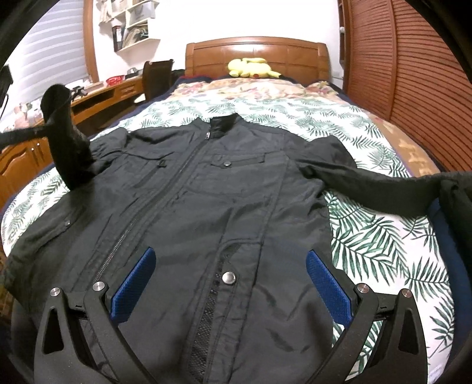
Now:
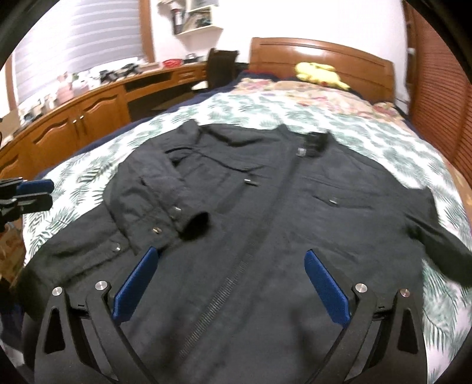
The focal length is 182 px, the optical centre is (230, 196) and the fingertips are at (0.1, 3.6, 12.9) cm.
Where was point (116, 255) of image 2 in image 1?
[67, 228]
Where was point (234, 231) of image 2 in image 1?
[142, 196]
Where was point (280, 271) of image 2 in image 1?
[166, 215]
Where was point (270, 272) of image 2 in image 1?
[159, 216]
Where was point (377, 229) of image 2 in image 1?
[265, 176]
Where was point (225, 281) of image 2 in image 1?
[128, 225]
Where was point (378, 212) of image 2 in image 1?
[270, 163]
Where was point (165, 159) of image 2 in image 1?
[99, 162]
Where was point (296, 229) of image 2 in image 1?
[188, 189]
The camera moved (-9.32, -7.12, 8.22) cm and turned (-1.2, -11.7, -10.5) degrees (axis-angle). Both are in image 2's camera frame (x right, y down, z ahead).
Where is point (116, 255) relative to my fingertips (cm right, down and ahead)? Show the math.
Same point in image 1: (67, 228)
Lens distortion: too large to triangulate
Estimated depth ~ 19.0 cm
Right of the camera ~ -14.6 cm
Down from the camera ~ 7.6 cm
Offset = (right, down, depth) - fingertips = (-14.6, 7.6, 19.0) - (0.1, 3.6, 12.9) = (-14.7, 4.0, 6.1) cm
Between the fingers? no
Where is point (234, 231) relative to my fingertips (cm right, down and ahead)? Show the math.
Same point in image 1: (142, 196)
Lens distortion: small
With the camera's turn undone = (142, 196) rotated by (1.2, 11.7, 10.5) degrees = (186, 181)
Shift in y = 181 - 231 = -50 px
Pixels from centre = 181 - 196 = -15 px
Depth = (focal length * move down - pixels from centre * move ahead) / shift = (182 * (-7.12) - (-15) * 8.22) / (-50) = (-1295.84 - (-123.3)) / (-50) = -1172.54 / (-50) = 23.5 cm
Right of the camera = (x - centre x) * depth / focal length = (234 - 230) * 23.5 / 182 = 0.5 cm
Down from the camera = (y - centre y) * depth / focal length = (231 - 196) * 23.5 / 182 = 4.5 cm
Offset = (right, down, depth) - fingertips = (0.5, 4.5, 23.5) - (0.1, 3.6, 12.9) = (0.4, 0.9, 10.6) cm
Between the fingers? no
